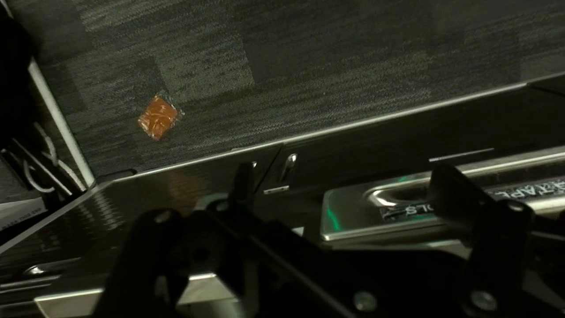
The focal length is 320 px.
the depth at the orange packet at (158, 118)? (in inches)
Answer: About 44.1 inches from the camera.
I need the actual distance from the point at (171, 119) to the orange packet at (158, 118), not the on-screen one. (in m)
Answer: Straight line: 0.044 metres.
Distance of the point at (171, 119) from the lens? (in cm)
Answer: Around 111.5 centimetres.
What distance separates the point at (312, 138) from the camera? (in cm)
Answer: Around 86.9 centimetres.
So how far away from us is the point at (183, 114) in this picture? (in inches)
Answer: Maybe 43.5 inches.
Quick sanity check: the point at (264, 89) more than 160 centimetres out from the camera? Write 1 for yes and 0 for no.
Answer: 0
